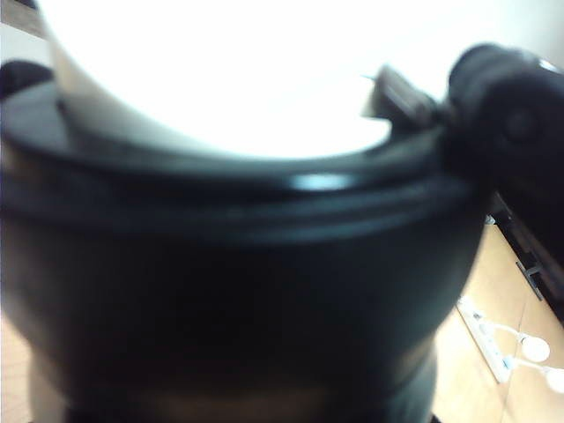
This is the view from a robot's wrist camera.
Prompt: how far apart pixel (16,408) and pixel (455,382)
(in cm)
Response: Just about 102.0 cm.

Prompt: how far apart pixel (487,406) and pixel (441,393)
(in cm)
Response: Just about 33.8 cm.

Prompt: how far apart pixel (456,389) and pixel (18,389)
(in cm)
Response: Just about 100.0 cm.

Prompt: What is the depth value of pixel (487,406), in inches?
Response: It's about 44.6 in away.

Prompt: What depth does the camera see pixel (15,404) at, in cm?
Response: Approximately 27.3 cm.

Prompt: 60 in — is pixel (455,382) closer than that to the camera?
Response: Yes

